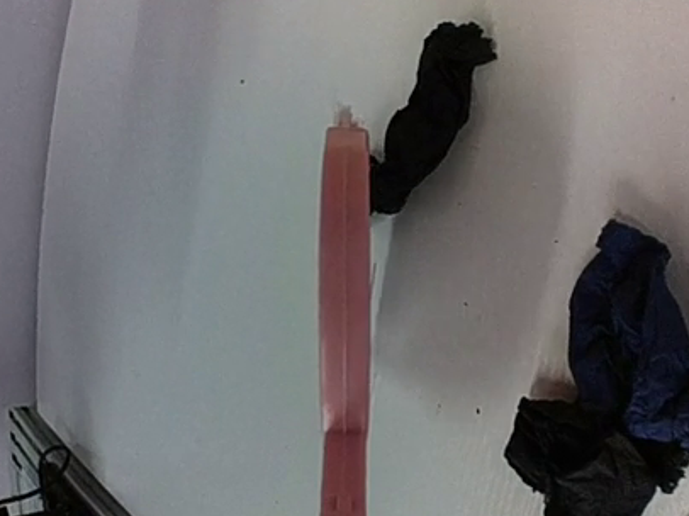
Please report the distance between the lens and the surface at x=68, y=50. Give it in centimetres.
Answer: 54.1
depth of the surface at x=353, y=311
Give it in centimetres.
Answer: 11.3
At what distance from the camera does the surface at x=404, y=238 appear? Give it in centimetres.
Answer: 24.4
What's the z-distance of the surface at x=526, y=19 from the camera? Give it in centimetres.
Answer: 20.5
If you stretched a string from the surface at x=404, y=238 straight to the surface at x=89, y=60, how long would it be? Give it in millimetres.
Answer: 407
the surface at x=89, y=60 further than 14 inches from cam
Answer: Yes.
